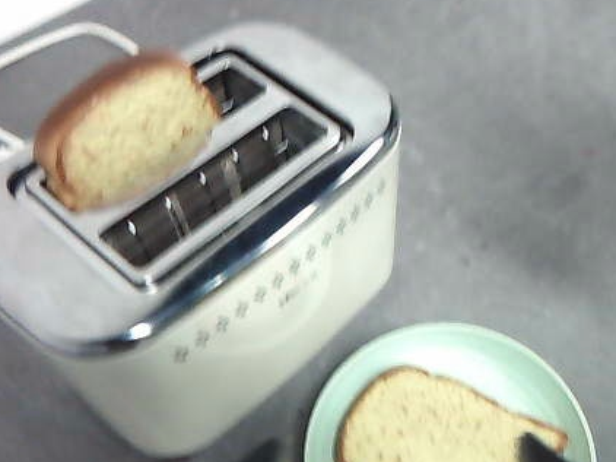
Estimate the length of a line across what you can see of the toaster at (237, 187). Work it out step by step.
True size: about 25.0 cm
Edge pixels: (44, 356), (368, 75)
Size in pixels = sqrt((368 - 44)^2 + (356 - 75)^2) = 429 px
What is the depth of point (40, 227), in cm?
35.2
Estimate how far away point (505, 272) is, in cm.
57.2
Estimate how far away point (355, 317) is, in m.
0.545
